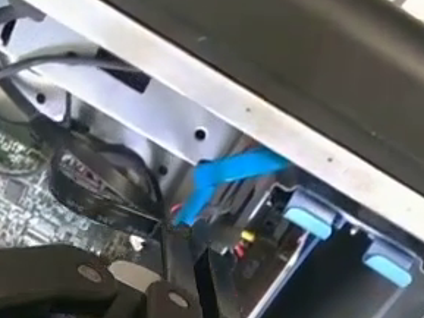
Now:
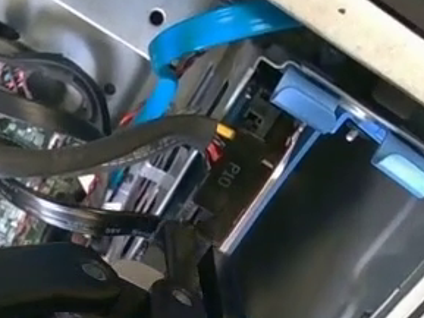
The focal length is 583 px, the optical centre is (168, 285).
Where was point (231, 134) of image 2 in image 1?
[252, 238]
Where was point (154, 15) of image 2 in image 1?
[199, 132]
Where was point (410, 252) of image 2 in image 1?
out of view
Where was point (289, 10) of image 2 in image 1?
[291, 159]
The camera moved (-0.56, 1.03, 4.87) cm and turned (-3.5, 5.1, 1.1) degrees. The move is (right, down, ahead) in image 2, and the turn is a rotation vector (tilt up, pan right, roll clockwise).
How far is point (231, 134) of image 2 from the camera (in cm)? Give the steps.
In image 1: (252, 238)
Lens distortion: small
With the camera's turn undone = (252, 238) rotated by (3.5, -5.1, -1.1) degrees = (199, 201)
Parallax in y = 201 - 134 = 67 px
Pixels from centre = 201 - 285 = -84 px
Depth = (focal length * move down - pixels from centre * move ahead) / parallax = (583 * 1.03 - (-84) * 4.87) / 67 = (600.49 - (-409.08)) / 67 = 1009.57 / 67 = 15.1 cm
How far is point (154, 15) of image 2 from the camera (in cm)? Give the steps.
In image 1: (199, 132)
Lens distortion: small
With the camera's turn undone = (199, 132) rotated by (3.5, -5.1, -1.1) degrees = (144, 93)
Parallax in y = 93 - 15 = 78 px
Pixels from centre = 93 - 285 = -192 px
Depth = (focal length * move down - pixels from centre * move ahead) / parallax = (583 * 1.03 - (-192) * 4.87) / 78 = (600.49 - (-935.04)) / 78 = 1535.53 / 78 = 19.7 cm
